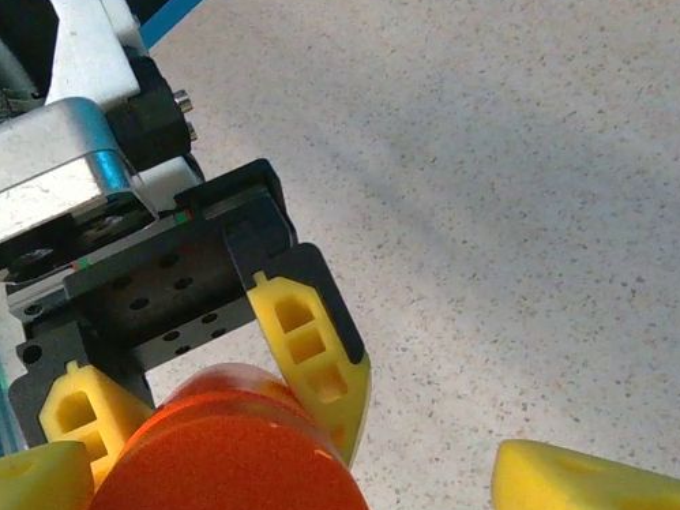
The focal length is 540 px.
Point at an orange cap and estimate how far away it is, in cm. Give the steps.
Location: (229, 495)
Edges: (108, 478), (352, 478)
Size in the image = 352 − 108 = 244 px
Real size ≈ 3.9 cm
Depth = focal length × real size / size in the image = 540 × 3.9 / 244 = 8.6 cm
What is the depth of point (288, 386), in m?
0.152
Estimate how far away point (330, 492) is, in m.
0.087
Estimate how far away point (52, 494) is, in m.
0.079
